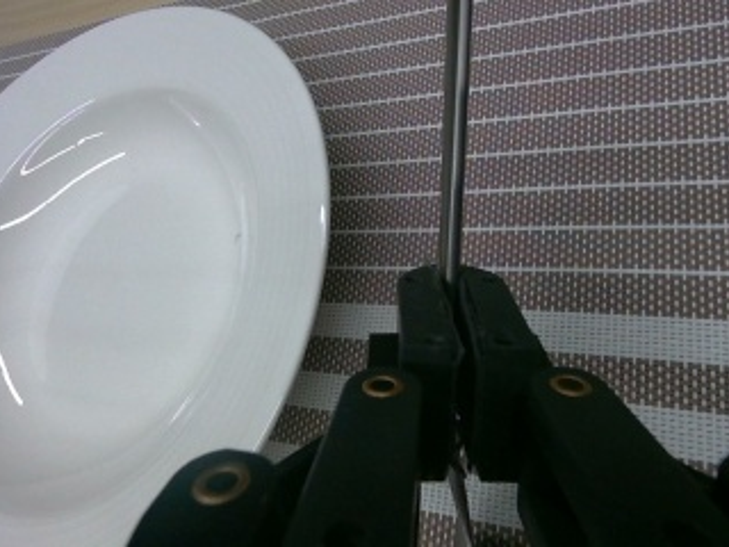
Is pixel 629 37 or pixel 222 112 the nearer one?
pixel 629 37

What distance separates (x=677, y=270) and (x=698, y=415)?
0.036 meters

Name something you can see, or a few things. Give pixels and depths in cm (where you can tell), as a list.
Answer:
- striped placemat [652,172]: 13.2 cm
- white plate [115,283]: 20.0 cm
- utensil [449,137]

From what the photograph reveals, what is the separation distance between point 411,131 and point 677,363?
109 millimetres

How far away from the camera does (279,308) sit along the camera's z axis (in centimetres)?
13.3

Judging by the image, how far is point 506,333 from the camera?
7.8 centimetres

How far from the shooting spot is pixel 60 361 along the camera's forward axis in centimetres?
20.0

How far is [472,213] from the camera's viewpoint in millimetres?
152

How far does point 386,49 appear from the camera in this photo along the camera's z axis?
0.187m

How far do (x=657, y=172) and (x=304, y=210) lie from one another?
0.322ft

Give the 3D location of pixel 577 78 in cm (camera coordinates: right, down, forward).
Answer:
(6.7, -6.1, 15.0)

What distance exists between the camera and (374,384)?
72 mm

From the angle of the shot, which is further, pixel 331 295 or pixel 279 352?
pixel 331 295

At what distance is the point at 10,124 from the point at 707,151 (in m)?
0.262

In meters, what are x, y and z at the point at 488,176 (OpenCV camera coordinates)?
(0.039, -0.030, 0.153)

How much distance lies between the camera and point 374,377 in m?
0.072

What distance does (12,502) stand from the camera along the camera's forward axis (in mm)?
168

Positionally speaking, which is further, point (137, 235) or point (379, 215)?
point (137, 235)
